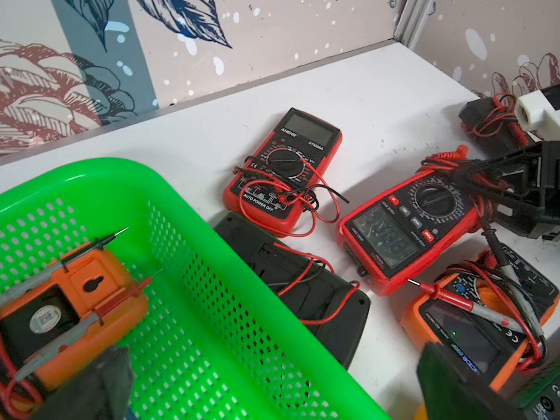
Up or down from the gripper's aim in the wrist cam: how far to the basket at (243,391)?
down: 17.0 cm

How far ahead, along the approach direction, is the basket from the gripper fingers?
9.1 cm

